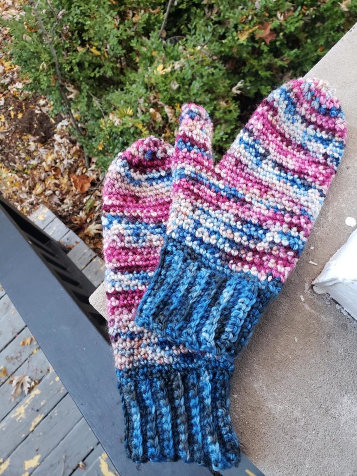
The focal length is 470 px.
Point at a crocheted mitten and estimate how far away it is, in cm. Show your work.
Pixel: (142, 356)
Endpoints: (121, 154), (185, 460)
Size in the image = √((185 − 121)² + (460 − 154)²) = 313 px
Actual size ≈ 26.4 cm
Depth = focal length × actual size / size in the image = 470 × 26.4 / 313 = 39.6 cm
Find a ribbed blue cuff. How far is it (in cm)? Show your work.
Pixel: (202, 302)
Endpoints: (146, 291), (259, 315)
Size in the image = √((259 − 146)² + (315 − 291)²) = 116 px
Actual size ≈ 9.4 cm
Depth = focal length × actual size / size in the image = 470 × 9.4 / 116 = 38.1 cm
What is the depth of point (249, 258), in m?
0.40
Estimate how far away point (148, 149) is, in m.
0.44
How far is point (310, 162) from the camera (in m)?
0.43
